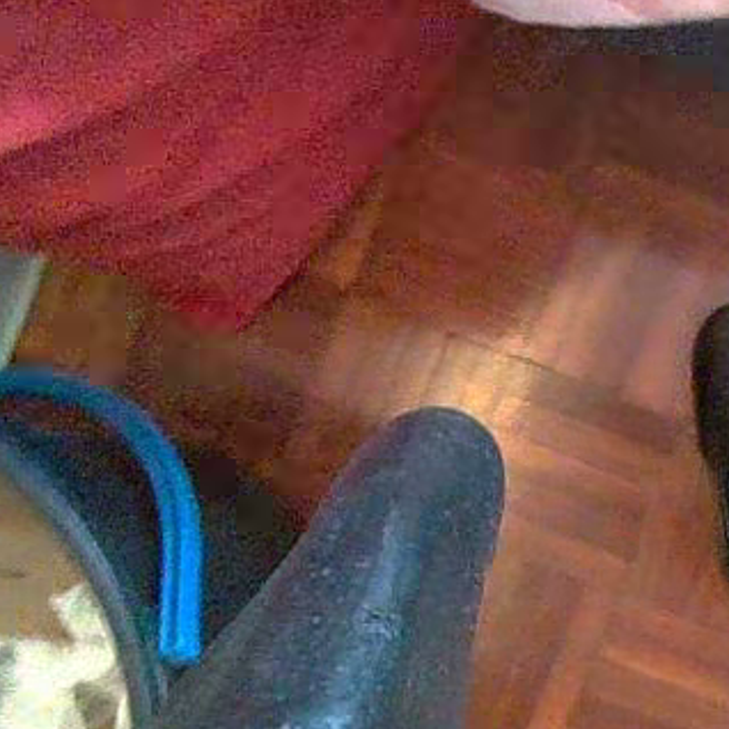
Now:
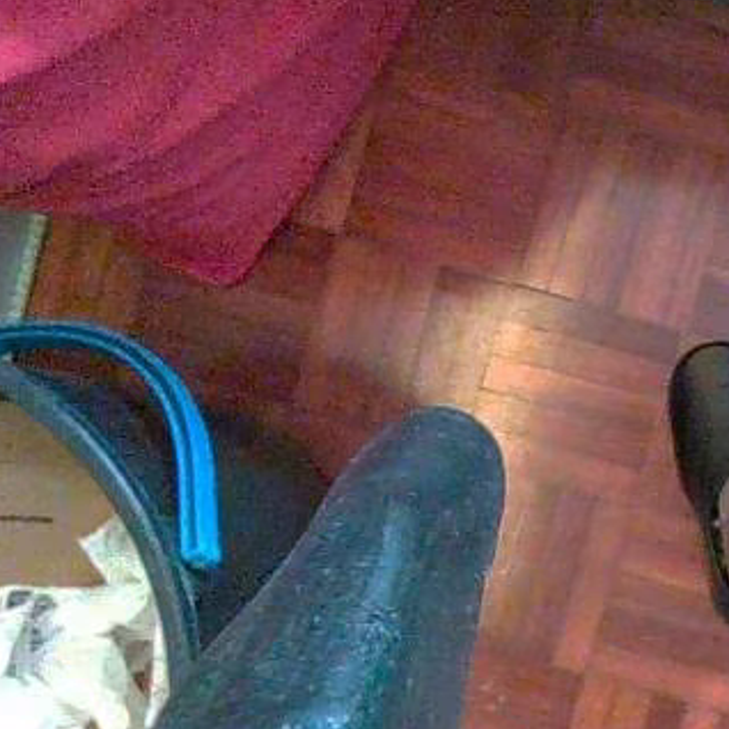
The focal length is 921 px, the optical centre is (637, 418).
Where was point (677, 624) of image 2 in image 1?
[651, 717]
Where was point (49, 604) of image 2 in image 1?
[11, 655]
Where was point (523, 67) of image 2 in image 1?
[549, 144]
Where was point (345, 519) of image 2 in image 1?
on the gripper
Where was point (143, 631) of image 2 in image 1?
[106, 689]
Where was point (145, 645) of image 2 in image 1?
[107, 704]
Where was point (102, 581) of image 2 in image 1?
[68, 636]
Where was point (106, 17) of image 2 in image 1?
[138, 86]
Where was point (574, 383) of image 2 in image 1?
[572, 465]
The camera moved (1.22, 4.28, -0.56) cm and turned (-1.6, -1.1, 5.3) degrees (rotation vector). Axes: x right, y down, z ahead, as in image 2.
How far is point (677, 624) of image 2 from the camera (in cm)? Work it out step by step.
In image 1: (651, 717)
Lens distortion: small
Without the rotation = (651, 717) rotated by (1.6, 1.1, -5.3) degrees = (695, 686)
Disparity in y = 686 - 624 = 62 px
Pixels from centre = 686 - 418 = 268 px
Depth = (focal length * move down - pixels from centre * move ahead) / disparity = (921 * 4.28 - 268 * (-0.56)) / 62 = (3941.88 - (-150.08)) / 62 = 4091.96 / 62 = 66.0 cm
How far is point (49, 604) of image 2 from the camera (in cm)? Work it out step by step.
In image 1: (11, 655)
Lens distortion: small
Without the rotation = (11, 655) rotated by (1.6, 1.1, -5.3) degrees = (64, 680)
Disparity in y = 680 - 604 = 76 px
Pixels from centre = 680 - 418 = 262 px
Depth = (focal length * move down - pixels from centre * move ahead) / disparity = (921 * 4.28 - 262 * (-0.56)) / 76 = (3941.88 - (-146.72)) / 76 = 4088.6 / 76 = 53.8 cm
